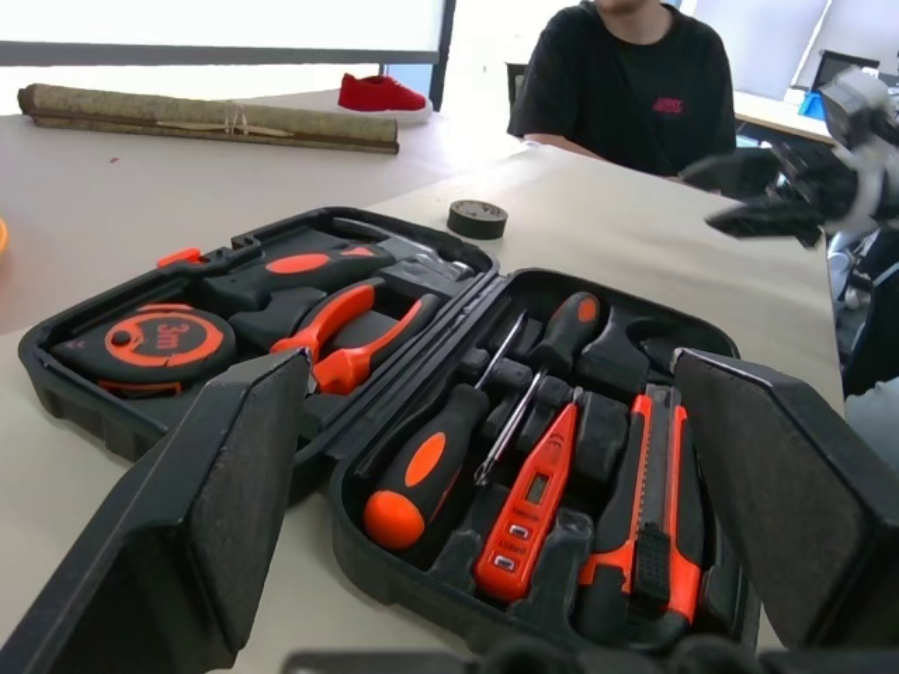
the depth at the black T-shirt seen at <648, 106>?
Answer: About 94.3 cm
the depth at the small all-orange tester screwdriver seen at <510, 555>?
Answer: About 18.7 cm
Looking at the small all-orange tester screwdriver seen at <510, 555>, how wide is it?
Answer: About 1.8 cm
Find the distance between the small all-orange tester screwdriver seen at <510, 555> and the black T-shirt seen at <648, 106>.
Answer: About 95.0 cm
